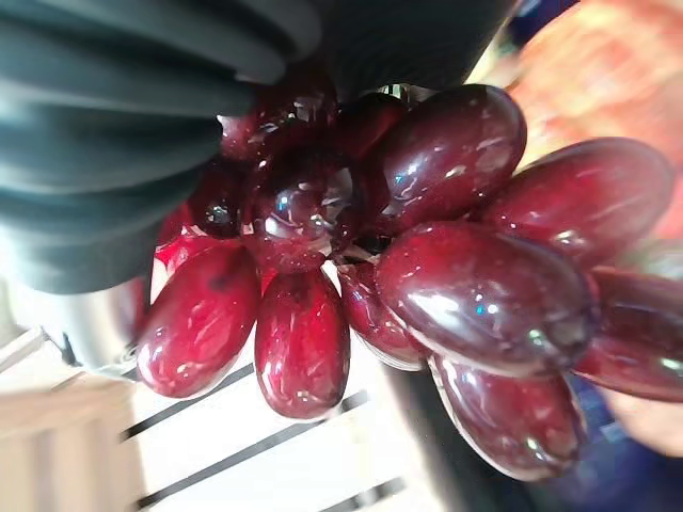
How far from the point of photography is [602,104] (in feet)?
0.73

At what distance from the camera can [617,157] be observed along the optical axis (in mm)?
61

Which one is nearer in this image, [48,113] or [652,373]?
[48,113]

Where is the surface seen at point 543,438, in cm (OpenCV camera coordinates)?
(4.2, 3.2, 6.5)

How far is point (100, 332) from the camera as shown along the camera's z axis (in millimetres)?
63

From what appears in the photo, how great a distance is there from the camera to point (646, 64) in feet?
0.69

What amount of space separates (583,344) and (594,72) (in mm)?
261

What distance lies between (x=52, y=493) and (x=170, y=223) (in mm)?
385

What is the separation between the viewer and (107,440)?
36.7 centimetres

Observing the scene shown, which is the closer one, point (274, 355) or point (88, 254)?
point (88, 254)

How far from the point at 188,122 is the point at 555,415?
83 mm

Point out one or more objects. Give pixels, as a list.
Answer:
- glossy red grapes [426,244]

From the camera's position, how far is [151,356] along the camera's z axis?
7.0cm

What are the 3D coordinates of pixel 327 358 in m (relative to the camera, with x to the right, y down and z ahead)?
(0.000, 0.021, 0.082)

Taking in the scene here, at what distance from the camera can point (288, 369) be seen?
7.9cm

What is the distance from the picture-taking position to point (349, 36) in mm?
63
